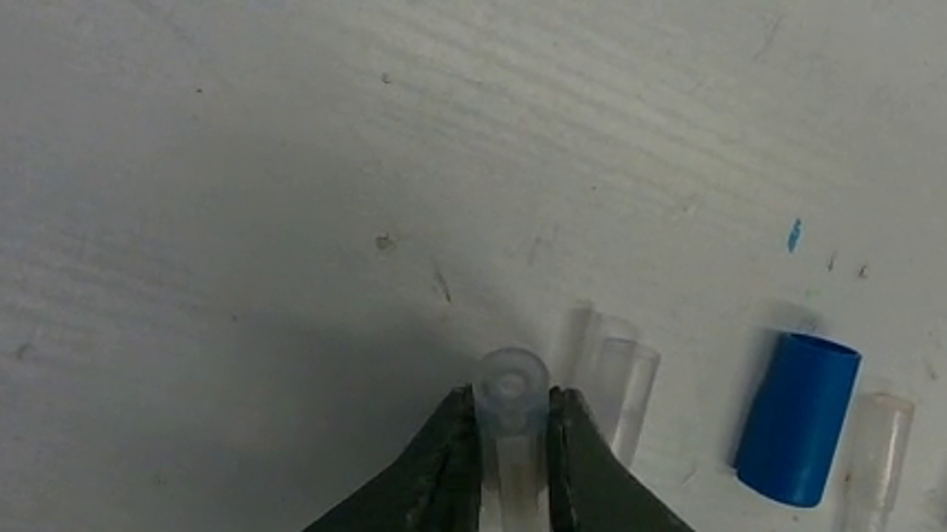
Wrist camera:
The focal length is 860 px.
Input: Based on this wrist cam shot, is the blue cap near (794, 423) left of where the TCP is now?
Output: No.
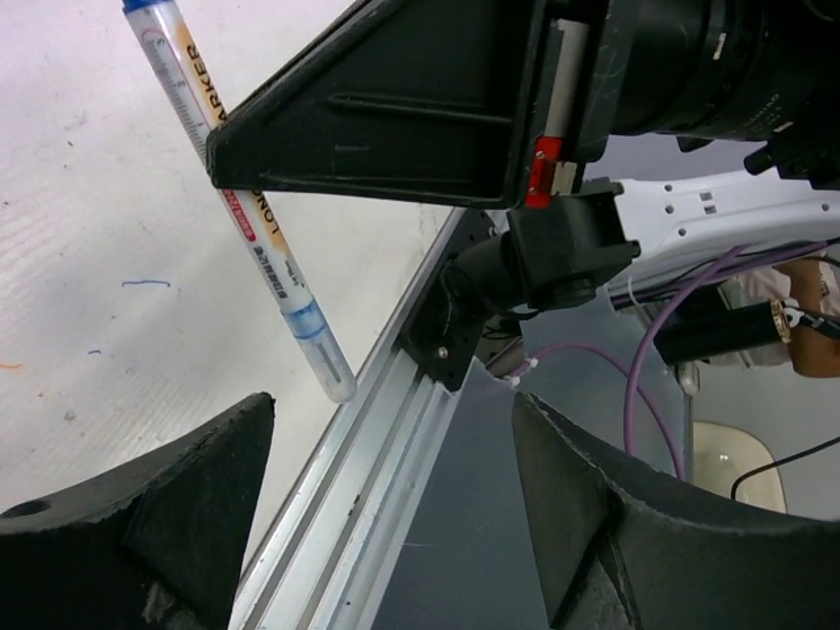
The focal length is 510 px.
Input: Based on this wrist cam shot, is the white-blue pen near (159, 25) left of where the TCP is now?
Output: Yes.
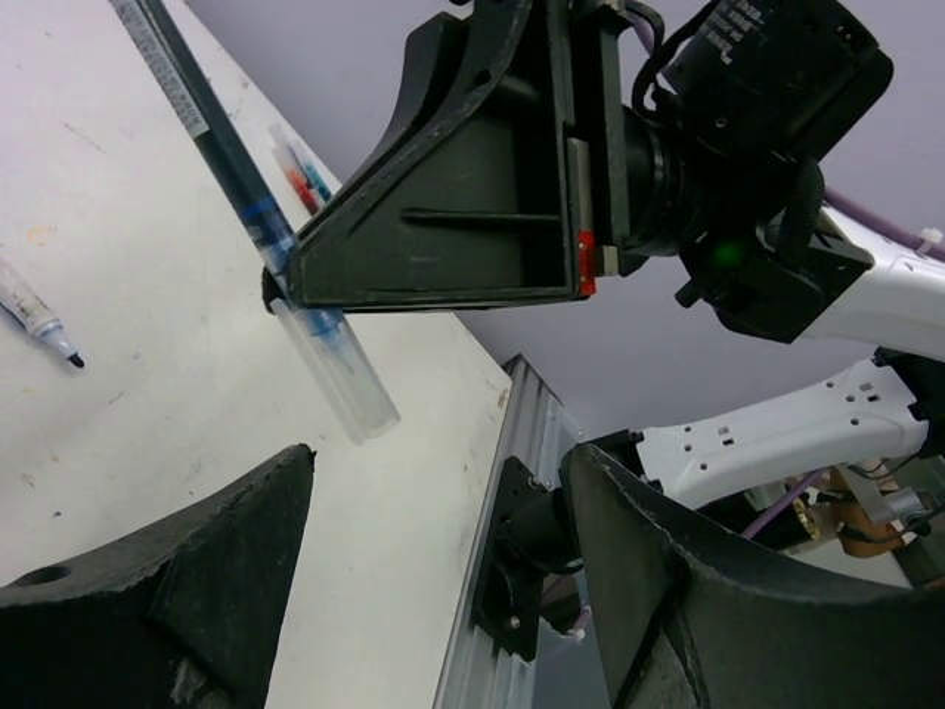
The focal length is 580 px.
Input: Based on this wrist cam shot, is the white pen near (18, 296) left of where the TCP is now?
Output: Yes.
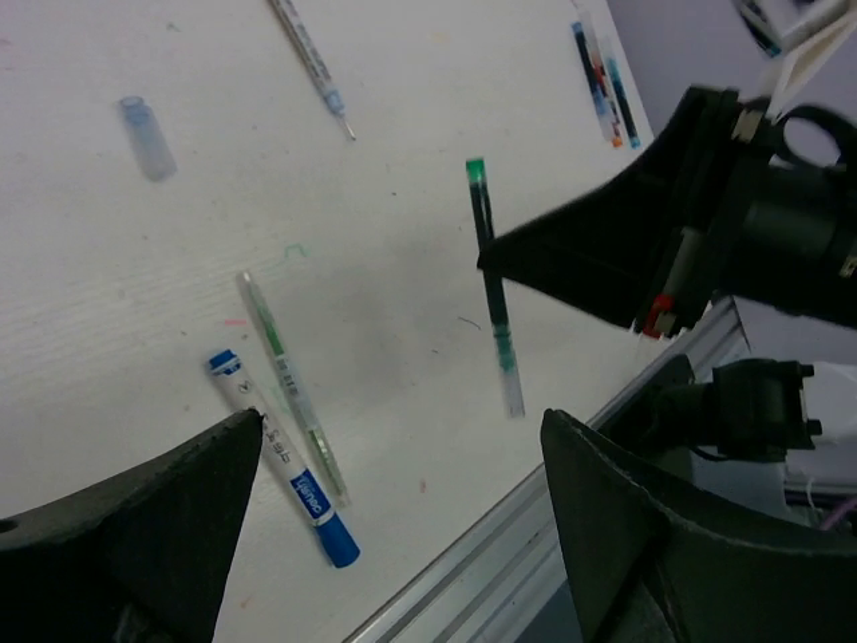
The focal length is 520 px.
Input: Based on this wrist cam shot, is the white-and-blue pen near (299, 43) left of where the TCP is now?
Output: Yes.
